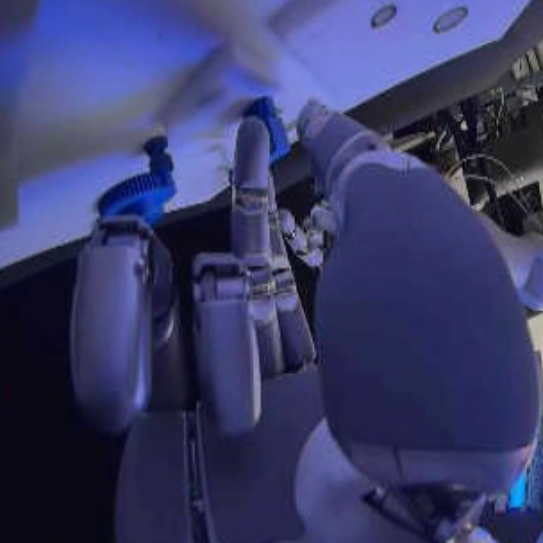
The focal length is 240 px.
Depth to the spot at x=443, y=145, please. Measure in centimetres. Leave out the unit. 108.2
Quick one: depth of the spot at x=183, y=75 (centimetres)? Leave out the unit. 8.3
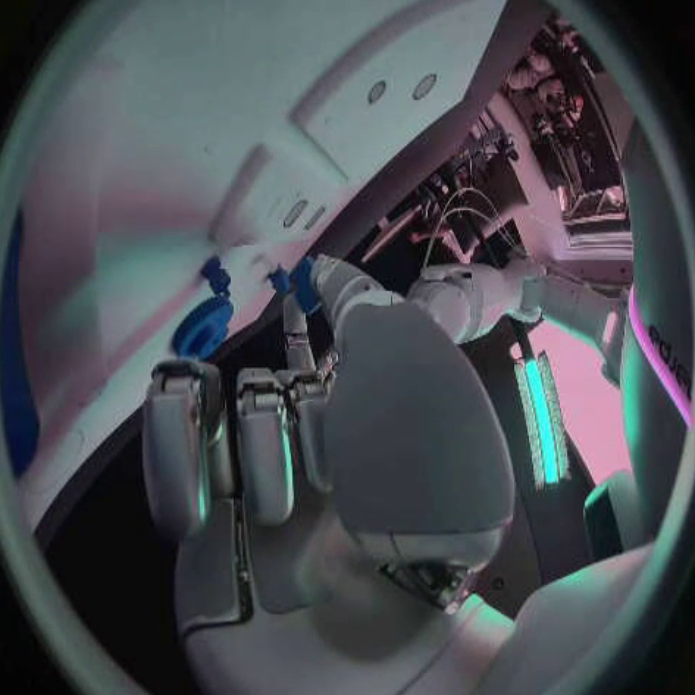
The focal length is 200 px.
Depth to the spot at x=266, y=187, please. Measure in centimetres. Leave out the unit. 8.5
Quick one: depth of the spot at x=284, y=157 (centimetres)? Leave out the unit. 8.1
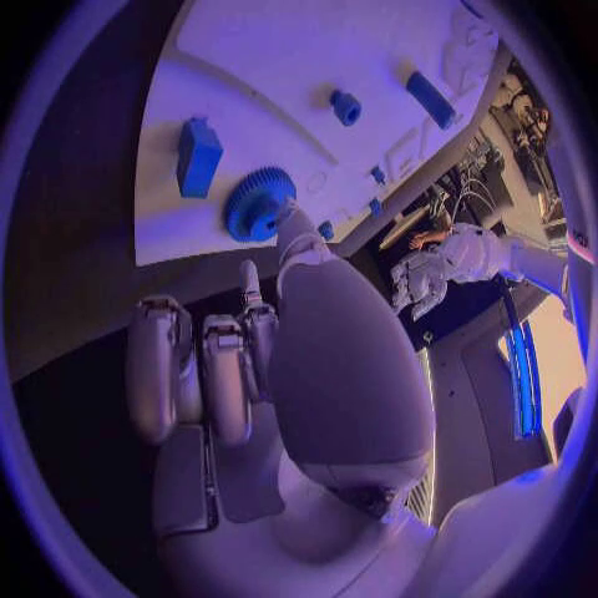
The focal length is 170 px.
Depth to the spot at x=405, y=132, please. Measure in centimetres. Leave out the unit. 13.5
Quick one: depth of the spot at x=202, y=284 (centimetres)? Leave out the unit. 18.0
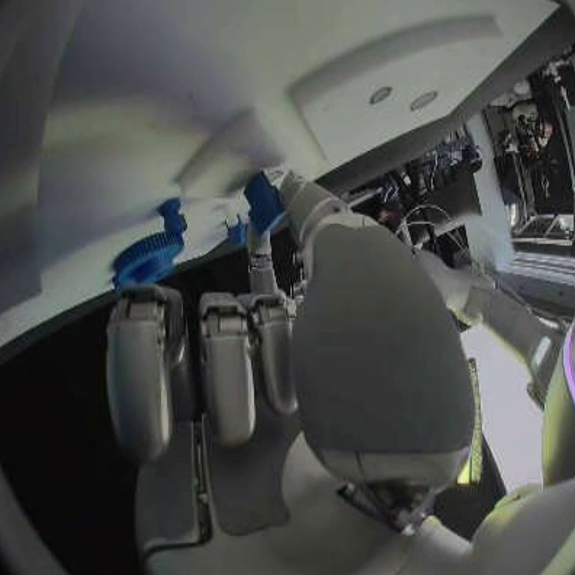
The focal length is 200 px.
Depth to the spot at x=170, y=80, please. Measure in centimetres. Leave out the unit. 3.7
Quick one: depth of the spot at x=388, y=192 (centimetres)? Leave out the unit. 121.9
